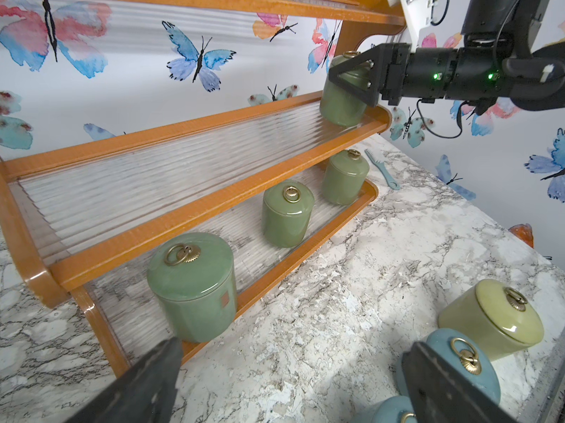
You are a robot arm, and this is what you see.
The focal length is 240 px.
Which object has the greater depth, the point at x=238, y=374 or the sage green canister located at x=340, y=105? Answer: the sage green canister located at x=340, y=105
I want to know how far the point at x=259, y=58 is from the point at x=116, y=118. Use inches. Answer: ~12.5 inches
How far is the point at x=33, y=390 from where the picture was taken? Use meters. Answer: ~0.237 meters
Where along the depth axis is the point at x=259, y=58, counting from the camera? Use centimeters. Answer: ~54.2 centimeters
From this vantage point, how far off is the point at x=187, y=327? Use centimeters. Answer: ~23.7 centimeters
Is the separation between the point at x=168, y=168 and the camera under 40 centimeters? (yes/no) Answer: yes
